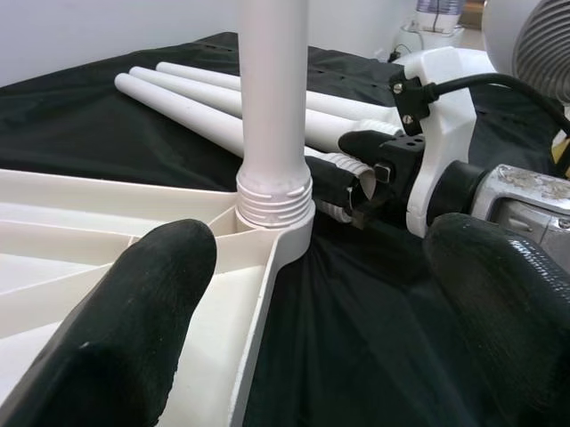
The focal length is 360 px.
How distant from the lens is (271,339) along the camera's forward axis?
0.188m

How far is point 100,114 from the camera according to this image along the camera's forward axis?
44.9 cm

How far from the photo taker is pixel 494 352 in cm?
7.1

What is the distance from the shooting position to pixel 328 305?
0.676 ft

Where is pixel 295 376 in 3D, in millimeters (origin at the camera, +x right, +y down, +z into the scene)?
(4, 78, 171)

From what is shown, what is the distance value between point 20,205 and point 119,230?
0.306ft

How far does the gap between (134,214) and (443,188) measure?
210 mm

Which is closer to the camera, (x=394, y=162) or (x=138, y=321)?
(x=138, y=321)

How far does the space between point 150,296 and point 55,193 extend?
256mm

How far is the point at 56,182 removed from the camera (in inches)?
10.43

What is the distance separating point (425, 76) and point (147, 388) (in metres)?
0.181

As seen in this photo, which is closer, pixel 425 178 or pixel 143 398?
pixel 143 398

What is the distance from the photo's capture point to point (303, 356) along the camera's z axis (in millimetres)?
180

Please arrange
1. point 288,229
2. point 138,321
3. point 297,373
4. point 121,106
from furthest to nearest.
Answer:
point 121,106 → point 288,229 → point 297,373 → point 138,321

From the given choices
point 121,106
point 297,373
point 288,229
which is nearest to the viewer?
point 297,373

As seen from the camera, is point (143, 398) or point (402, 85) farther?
point (402, 85)

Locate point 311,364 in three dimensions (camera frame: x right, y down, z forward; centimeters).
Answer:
(1.2, 7.4, 17.6)

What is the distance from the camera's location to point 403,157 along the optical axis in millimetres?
207

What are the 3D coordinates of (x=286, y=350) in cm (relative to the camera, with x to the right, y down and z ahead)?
(-0.1, 7.0, 18.3)

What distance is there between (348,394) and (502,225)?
11.4 cm

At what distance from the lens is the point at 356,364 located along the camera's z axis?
0.578ft

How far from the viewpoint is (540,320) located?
0.198 feet

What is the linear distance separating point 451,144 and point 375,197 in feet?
0.177
